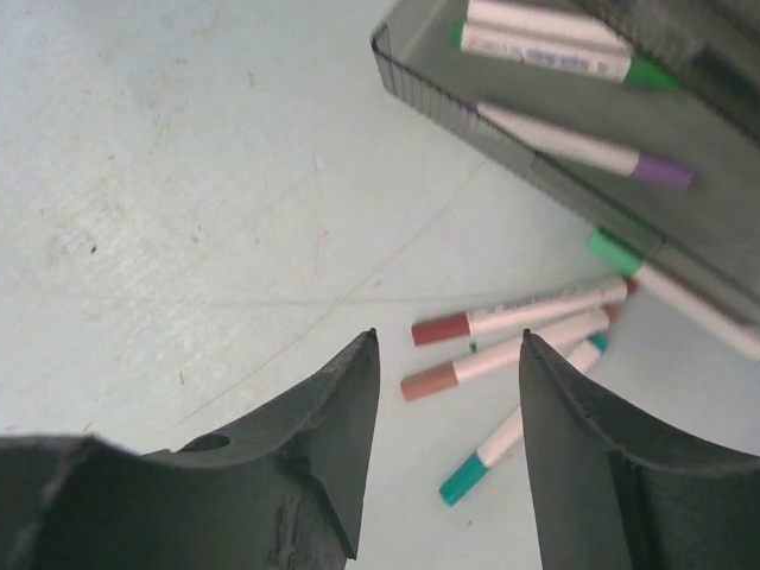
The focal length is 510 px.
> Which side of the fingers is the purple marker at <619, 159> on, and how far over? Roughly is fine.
right 9cm
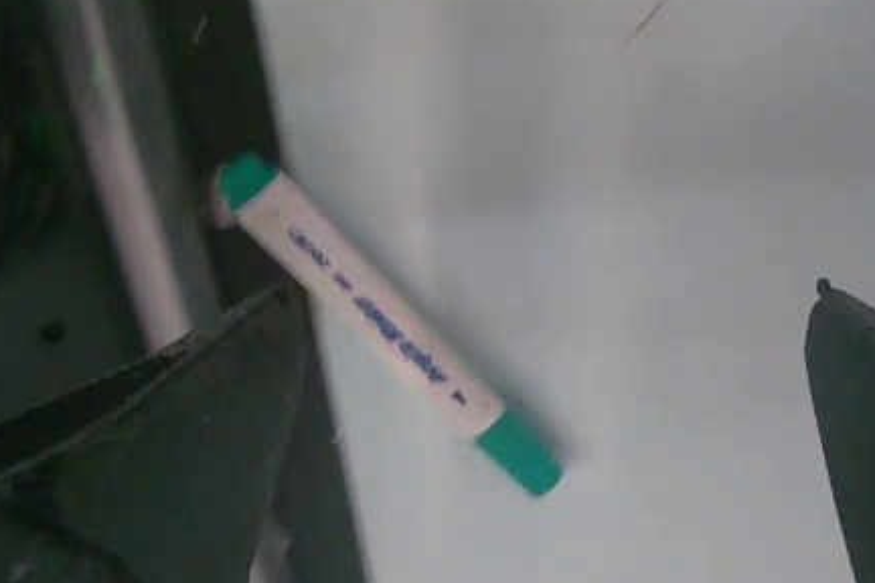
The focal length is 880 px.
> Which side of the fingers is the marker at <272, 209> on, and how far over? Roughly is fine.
left 6cm
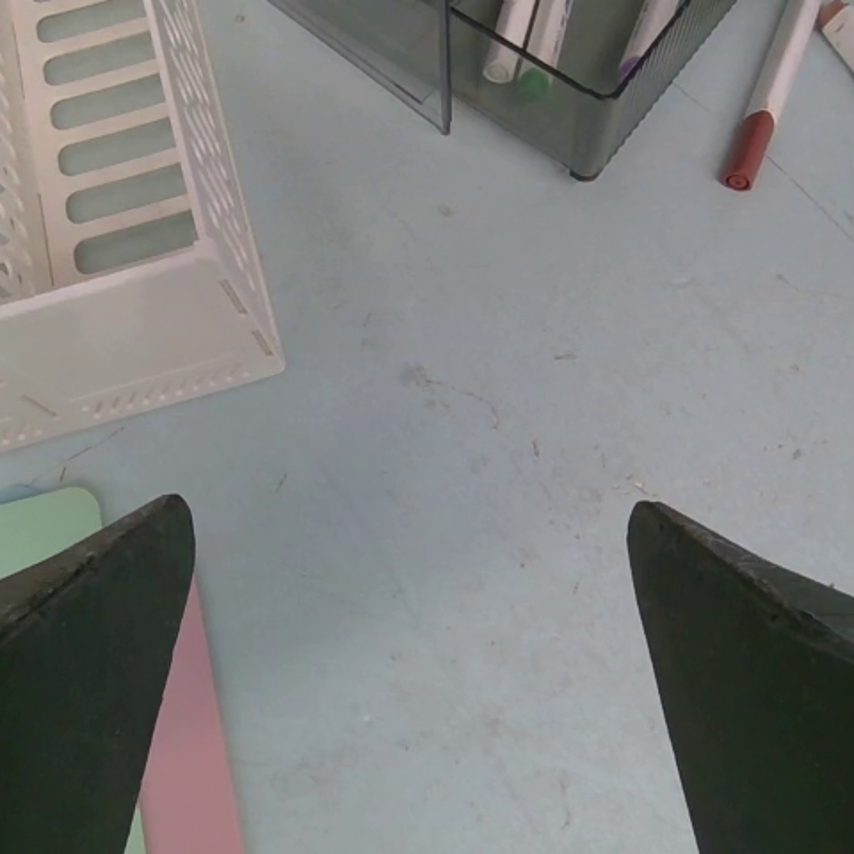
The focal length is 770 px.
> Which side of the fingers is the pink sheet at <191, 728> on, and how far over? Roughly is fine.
left 7cm
